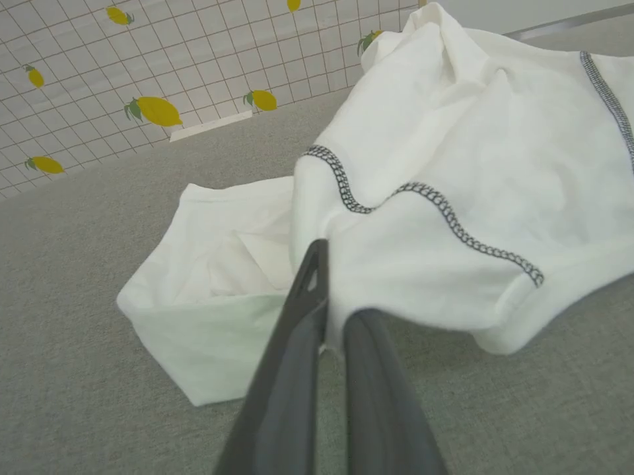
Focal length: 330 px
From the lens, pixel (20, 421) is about 18cm away.
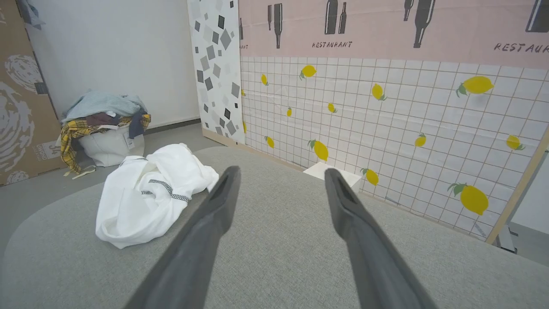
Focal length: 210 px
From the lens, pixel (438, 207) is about 76cm away.
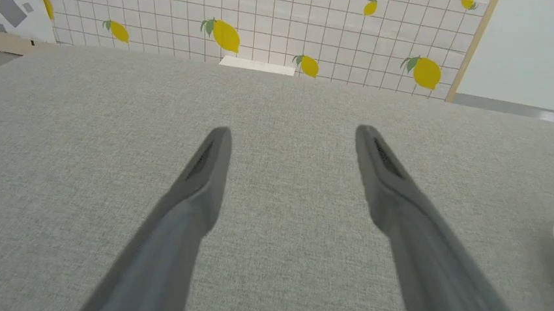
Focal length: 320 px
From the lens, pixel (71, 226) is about 22cm away.
